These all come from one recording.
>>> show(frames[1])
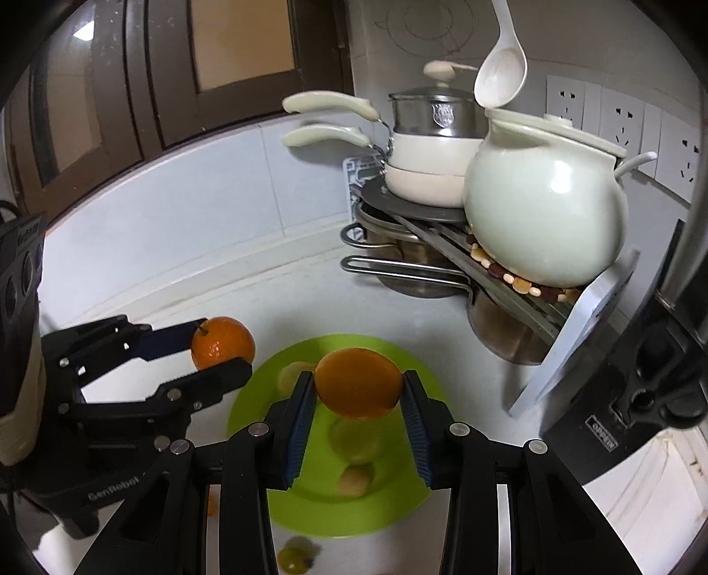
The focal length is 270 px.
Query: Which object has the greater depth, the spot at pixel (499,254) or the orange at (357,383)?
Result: spot at pixel (499,254)
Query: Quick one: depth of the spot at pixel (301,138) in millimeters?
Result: 328
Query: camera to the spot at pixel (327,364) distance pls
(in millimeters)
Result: 108
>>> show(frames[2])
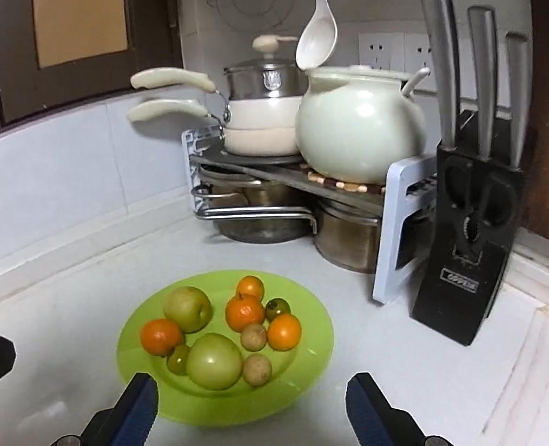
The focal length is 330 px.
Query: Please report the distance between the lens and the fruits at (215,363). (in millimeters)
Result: 251
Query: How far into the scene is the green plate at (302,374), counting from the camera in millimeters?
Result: 264
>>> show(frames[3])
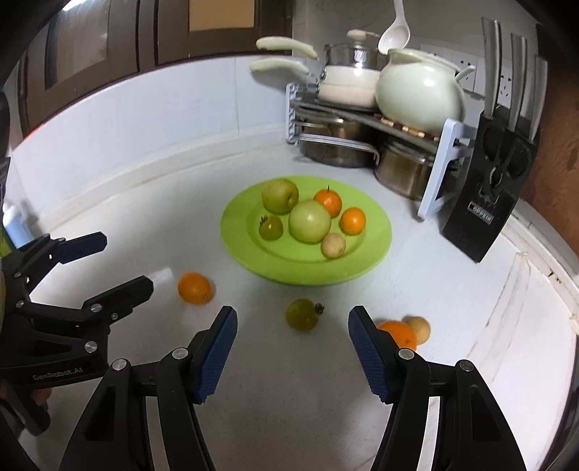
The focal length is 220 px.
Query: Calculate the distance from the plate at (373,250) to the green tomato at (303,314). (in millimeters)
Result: 116
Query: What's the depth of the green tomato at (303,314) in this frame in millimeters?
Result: 177
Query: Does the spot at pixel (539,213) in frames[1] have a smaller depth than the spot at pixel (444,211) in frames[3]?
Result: yes
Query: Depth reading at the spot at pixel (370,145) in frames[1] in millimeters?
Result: 324
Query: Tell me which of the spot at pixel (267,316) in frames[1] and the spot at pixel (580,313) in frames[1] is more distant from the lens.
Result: spot at pixel (267,316) in frames[1]
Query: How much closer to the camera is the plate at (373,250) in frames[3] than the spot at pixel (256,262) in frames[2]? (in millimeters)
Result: 228
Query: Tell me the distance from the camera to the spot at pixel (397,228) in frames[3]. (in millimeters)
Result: 298
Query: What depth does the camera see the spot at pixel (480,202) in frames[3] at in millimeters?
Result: 219
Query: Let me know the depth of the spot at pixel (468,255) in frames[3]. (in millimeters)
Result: 254
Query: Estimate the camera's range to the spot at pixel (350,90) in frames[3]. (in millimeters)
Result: 330
